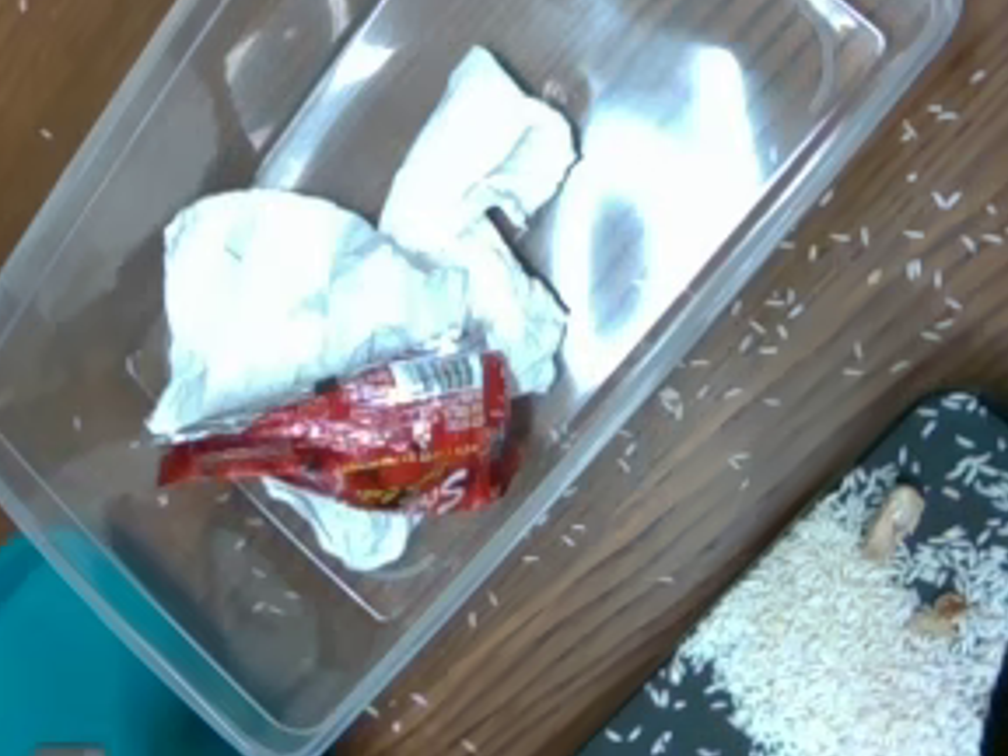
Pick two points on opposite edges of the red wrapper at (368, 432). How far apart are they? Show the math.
Real size ~ 10.8 cm
Endpoints: (215, 432), (505, 432)
Apparent size = 505 - 215 = 290 px
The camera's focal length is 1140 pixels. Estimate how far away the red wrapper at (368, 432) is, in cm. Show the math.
Distance from the camera = focal length * real size / apparent size = 1140 * 10.8 / 290 = 42.5 cm
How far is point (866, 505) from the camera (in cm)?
38.5
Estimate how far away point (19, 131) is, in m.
0.501
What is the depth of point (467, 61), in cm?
41.4
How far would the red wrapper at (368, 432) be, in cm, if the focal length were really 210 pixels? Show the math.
Distance from the camera = focal length * real size / apparent size = 210 * 10.8 / 290 = 7.8 cm
